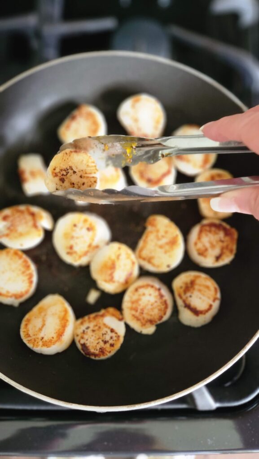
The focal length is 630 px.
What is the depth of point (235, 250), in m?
0.46
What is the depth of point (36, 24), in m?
0.54
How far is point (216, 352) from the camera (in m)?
0.44
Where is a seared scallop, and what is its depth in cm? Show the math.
Position in the image: (147, 305)
Edges: (138, 331), (155, 277)
Apparent span = √((155 - 138)² + (331 - 277)²) = 57 px
Real span ≈ 4.1 cm
Depth = focal length · real span / apparent span = 630 · 4.1 / 57 = 45.3 cm
